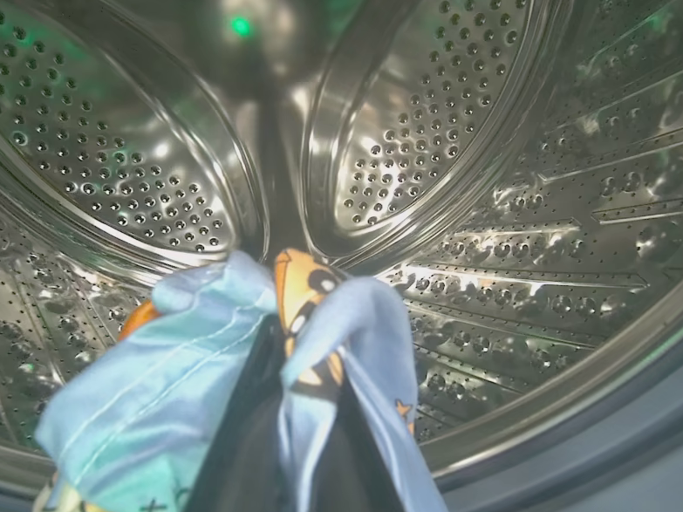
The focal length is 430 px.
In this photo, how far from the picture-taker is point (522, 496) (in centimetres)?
17.3

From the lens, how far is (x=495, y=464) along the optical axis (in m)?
0.185

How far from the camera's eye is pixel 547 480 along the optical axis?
170mm

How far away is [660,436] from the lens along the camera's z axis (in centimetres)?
15.0
